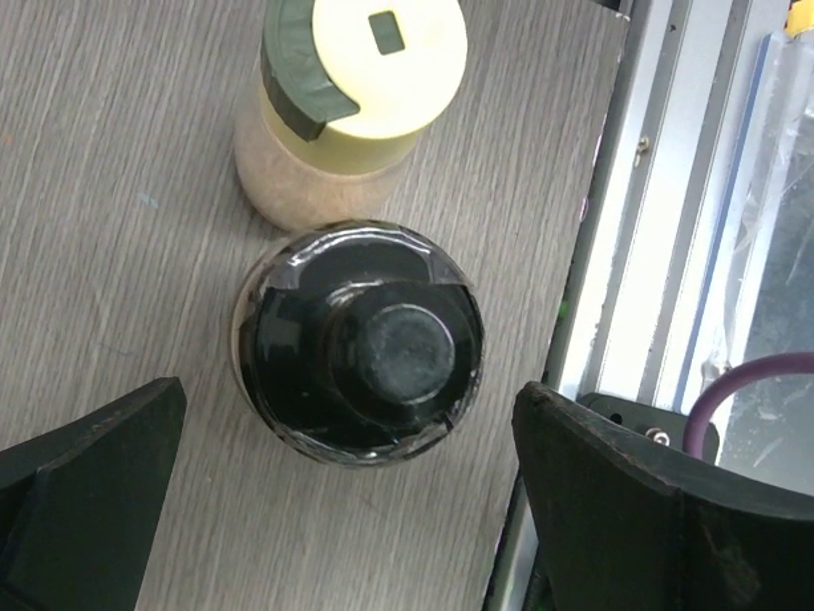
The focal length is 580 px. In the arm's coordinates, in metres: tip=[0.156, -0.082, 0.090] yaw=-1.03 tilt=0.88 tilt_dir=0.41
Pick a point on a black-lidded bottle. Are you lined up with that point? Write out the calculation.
Black-lidded bottle: pixel (356, 338)
Where the gripper would land if it went straight down: (343, 395)
Error right in the picture ≈ -0.005 m (measured parallel to the ground, though from here the point appears right of the landing spot)
Error up in the picture ≈ 0.016 m
Picture right, in the arm's axes = (cos(yaw), sin(yaw)) = (cos(-1.03), sin(-1.03)) = (0.515, -0.857)
Picture up, in the arm's axes = (-sin(yaw), cos(yaw)) = (0.857, 0.515)
Move = error right · picture right + error up · picture up = -0.005 · (0.515, -0.857) + 0.016 · (0.857, 0.515) = (0.011, 0.013) m
Goal = tip + move = (0.156, -0.082) + (0.011, 0.013) = (0.167, -0.069) m
Length of the move = √(0.011² + 0.013²) = 0.017 m
Lined up (within 0.02 m)? 0.017 < 0.02, so yes
